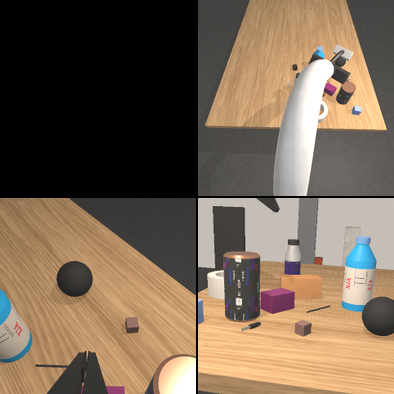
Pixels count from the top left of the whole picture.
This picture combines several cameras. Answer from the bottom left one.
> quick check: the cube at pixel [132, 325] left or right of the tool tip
In this image, the cube at pixel [132, 325] sits on the gripper's right.
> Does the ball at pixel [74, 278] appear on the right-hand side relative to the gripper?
no
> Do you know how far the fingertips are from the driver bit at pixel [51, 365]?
Measured at the fingertips, my distance to the driver bit at pixel [51, 365] is 22.2 centimetres.
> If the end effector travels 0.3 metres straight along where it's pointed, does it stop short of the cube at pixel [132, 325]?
no
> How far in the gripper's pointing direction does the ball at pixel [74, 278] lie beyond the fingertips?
Looking down the gripper's axis, the fingertips are behind the ball at pixel [74, 278] by 24.3 centimetres.
